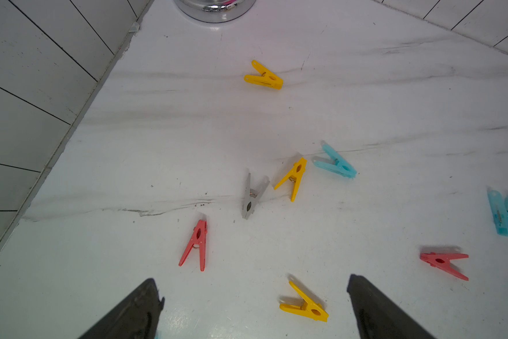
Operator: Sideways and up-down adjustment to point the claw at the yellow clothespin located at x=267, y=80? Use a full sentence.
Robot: Move 0.029 metres to the right and 0.074 metres up to align with the yellow clothespin located at x=267, y=80.
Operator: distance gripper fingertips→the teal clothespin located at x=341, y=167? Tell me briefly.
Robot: Around 0.216 metres to the teal clothespin located at x=341, y=167.
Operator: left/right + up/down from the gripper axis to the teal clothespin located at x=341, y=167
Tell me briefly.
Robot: Go 0.125 metres to the right and 0.022 metres down.
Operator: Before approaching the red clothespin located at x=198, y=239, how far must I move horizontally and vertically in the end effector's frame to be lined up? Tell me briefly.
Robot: Shift 0.060 metres to the left and 0.085 metres down.
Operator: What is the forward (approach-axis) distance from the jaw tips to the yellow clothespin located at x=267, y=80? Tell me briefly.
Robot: I'd say 0.246 metres.
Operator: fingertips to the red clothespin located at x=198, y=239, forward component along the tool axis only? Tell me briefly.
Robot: Roughly 0.115 metres ahead of the tips.
